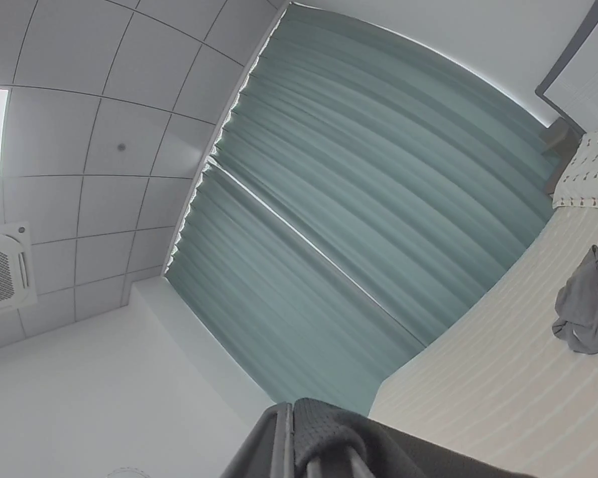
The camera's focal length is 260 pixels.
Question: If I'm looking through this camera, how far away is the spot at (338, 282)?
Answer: 2.02 m

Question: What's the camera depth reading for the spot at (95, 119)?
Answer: 1.45 m

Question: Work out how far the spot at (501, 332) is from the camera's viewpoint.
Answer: 0.83 m

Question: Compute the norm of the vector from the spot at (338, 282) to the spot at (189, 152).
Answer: 1.83 m

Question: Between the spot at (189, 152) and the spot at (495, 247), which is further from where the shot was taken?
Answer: The spot at (189, 152)

